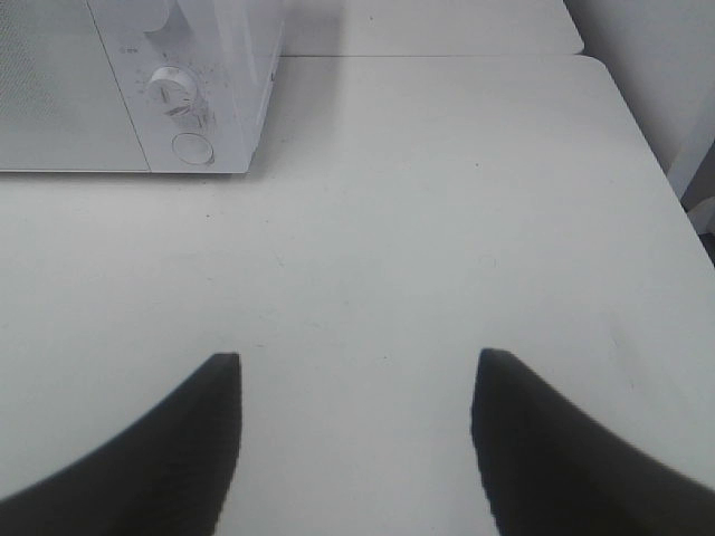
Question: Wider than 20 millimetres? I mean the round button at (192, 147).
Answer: yep

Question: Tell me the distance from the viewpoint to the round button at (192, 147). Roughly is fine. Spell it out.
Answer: five hundred eight millimetres

